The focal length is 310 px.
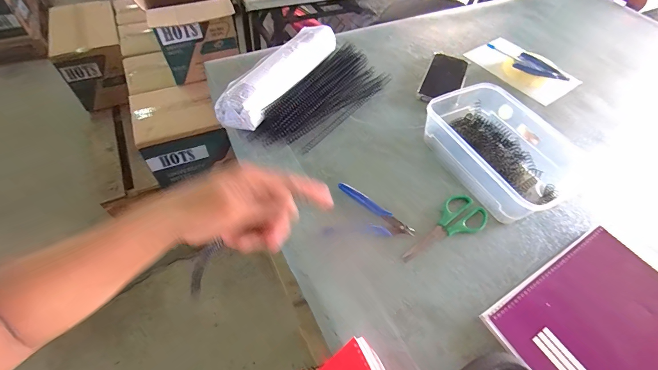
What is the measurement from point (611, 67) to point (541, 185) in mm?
562

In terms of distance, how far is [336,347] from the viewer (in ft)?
1.15

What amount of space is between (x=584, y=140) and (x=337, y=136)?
1.876ft

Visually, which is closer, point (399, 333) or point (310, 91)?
point (399, 333)

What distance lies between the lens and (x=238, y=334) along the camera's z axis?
45.10 inches

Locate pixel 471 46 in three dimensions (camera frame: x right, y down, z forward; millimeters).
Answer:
(363, -353, 797)

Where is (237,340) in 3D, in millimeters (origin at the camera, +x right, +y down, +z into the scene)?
(-335, 568, 1142)

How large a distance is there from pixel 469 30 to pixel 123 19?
6.227 ft

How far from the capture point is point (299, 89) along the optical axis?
1.876ft

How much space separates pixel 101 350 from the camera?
3.468ft

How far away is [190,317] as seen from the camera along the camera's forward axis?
112.0cm

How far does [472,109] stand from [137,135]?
1104 mm

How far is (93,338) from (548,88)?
1.53 m

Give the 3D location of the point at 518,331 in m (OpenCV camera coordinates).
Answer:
(0.219, 0.170, 0.362)

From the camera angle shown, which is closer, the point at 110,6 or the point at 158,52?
the point at 158,52

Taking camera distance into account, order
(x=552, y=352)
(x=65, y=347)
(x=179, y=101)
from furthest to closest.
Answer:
(x=179, y=101) > (x=65, y=347) > (x=552, y=352)

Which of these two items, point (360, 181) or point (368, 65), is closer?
point (360, 181)

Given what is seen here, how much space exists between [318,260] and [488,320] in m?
0.22

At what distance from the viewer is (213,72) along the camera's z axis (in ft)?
2.25

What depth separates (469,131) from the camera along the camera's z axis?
567 millimetres

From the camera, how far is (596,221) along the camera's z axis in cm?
47.2

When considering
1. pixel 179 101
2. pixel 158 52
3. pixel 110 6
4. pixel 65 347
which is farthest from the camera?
pixel 110 6

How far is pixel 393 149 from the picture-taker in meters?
0.55
